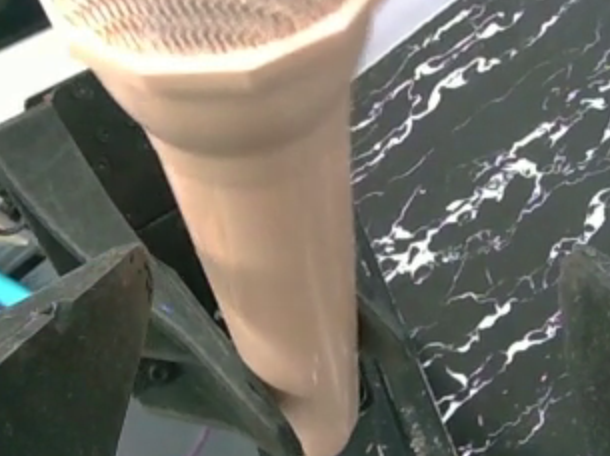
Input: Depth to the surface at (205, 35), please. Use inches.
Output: 3.6 in
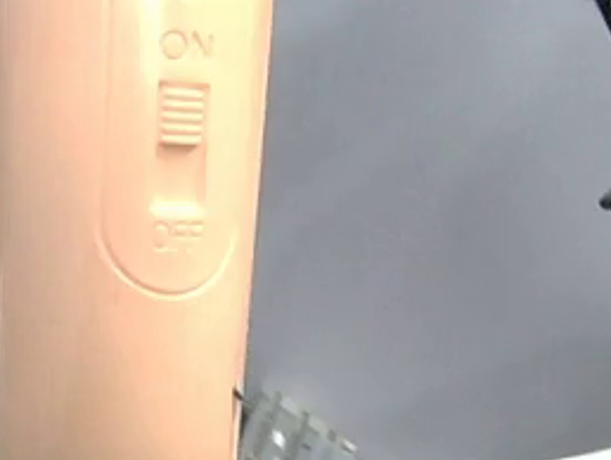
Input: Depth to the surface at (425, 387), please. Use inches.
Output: 30.8 in
